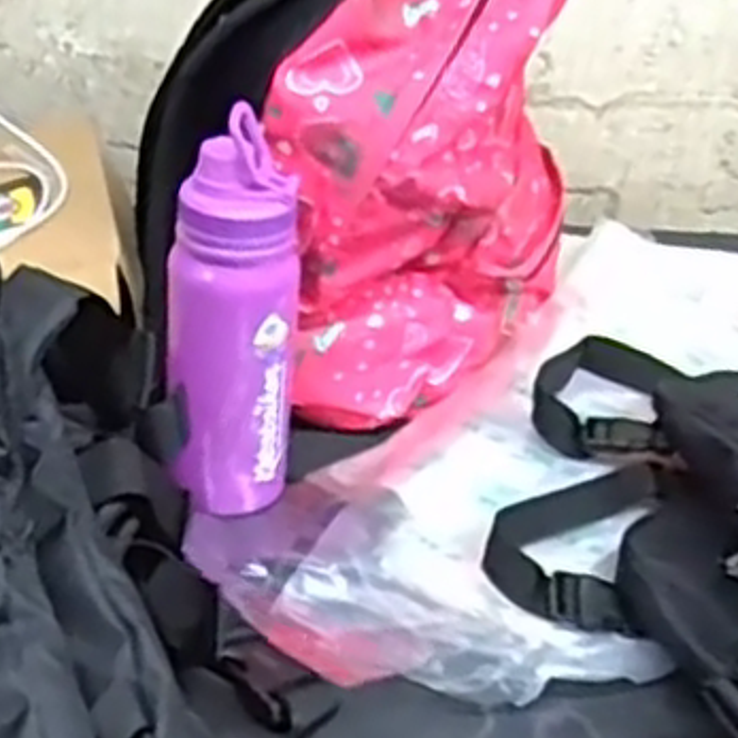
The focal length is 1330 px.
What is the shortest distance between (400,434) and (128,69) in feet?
1.642

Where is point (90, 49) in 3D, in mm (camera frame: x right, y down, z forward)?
(-254, -290, 1211)

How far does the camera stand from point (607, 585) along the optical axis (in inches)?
30.55

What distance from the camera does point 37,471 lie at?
598mm

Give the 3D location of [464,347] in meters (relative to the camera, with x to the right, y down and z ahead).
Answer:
(0.068, -0.015, 0.945)

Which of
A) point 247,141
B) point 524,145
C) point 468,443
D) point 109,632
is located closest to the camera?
point 109,632

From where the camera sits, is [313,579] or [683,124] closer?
[313,579]

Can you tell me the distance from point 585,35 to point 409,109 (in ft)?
1.726

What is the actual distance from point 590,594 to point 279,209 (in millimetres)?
286

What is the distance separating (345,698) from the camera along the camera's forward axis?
0.707 metres

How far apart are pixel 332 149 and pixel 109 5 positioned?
1.612ft

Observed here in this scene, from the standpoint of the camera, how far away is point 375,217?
82.2 centimetres

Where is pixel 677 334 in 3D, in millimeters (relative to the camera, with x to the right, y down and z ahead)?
(213, -23, 929)

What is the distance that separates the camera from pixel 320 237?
0.830 m

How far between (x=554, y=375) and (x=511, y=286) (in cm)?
9.5

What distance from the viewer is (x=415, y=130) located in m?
0.790

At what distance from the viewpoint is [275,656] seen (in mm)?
719

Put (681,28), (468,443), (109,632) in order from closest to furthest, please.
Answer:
(109,632), (468,443), (681,28)

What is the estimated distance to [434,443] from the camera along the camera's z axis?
2.868ft

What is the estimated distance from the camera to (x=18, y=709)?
18.59 inches

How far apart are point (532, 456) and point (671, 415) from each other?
0.295 ft

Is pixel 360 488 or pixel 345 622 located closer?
pixel 345 622

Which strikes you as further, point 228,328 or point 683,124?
point 683,124
